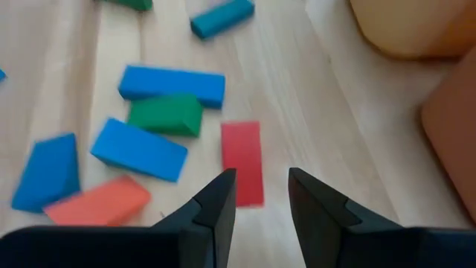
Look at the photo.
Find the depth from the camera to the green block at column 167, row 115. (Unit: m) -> Around 0.194 m
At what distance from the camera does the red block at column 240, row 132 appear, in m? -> Around 0.183 m
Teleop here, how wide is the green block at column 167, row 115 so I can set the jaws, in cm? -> Around 3.2 cm
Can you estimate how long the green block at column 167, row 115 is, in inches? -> Around 2.4 in
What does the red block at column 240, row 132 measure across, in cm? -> Around 2.8 cm
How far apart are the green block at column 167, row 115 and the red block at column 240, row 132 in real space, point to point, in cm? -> Around 6.2 cm
